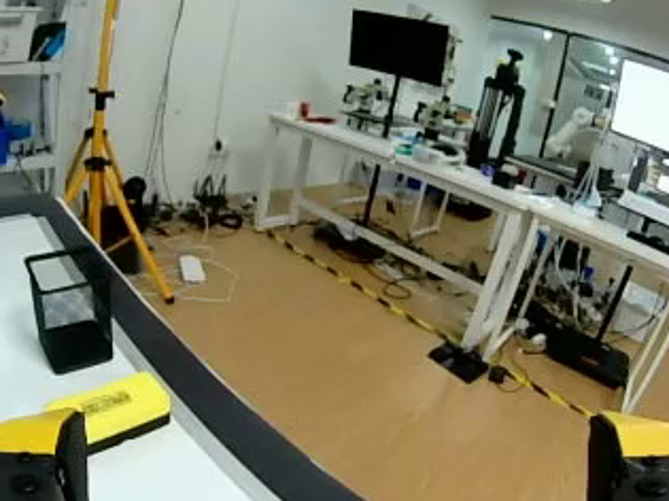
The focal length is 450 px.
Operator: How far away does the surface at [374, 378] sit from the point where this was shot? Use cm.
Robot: about 169.7 cm
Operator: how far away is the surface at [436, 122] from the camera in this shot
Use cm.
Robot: about 309.0 cm
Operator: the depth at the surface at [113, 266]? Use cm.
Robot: about 58.4 cm
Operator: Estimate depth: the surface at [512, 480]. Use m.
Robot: about 1.274 m
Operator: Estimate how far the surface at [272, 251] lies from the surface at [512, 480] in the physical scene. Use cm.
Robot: about 176.8 cm
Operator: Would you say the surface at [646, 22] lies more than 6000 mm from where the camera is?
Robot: no
